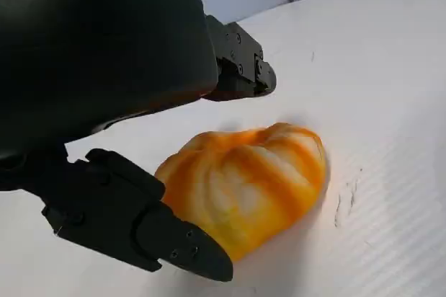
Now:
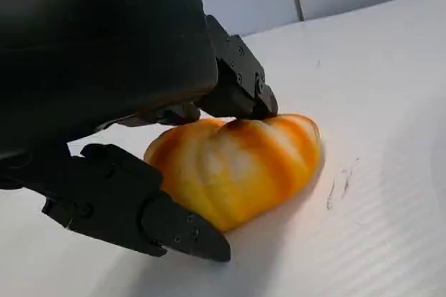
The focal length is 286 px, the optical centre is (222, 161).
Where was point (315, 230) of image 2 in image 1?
[325, 250]
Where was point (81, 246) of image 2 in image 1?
[102, 272]
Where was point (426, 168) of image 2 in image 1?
[430, 178]
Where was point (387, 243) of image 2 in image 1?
[397, 263]
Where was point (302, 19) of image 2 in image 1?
[291, 0]
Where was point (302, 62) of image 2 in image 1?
[296, 53]
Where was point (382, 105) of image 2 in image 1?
[382, 105]
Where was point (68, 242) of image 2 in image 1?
[89, 268]
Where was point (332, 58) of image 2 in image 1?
[327, 47]
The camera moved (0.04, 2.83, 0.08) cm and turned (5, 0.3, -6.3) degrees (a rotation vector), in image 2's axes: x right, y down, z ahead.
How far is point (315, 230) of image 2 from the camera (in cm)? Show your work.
In image 1: (325, 250)
Lens distortion: small
With the camera's turn undone = (325, 250) rotated by (-5, -0.3, 6.3) degrees = (315, 289)
Disparity in y = 289 - 230 = 59 px
Pixels from centre = 289 - 161 = 128 px
Depth = (focal length · move down - pixels from centre · move ahead) / disparity = (286 · 2.83 - 128 · 0.08) / 59 = (809.38 - 10.24) / 59 = 799.14 / 59 = 13.5 cm
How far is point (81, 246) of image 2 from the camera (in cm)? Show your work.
In image 1: (102, 272)
Lens distortion: small
With the camera's turn undone = (102, 272) rotated by (-5, -0.3, 6.3) degrees = (82, 287)
Disparity in y = 287 - 246 = 41 px
Pixels from centre = 287 - 161 = 126 px
Depth = (focal length · move down - pixels from centre · move ahead) / disparity = (286 · 2.83 - 126 · 0.08) / 41 = (809.38 - 10.08) / 41 = 799.3 / 41 = 19.5 cm
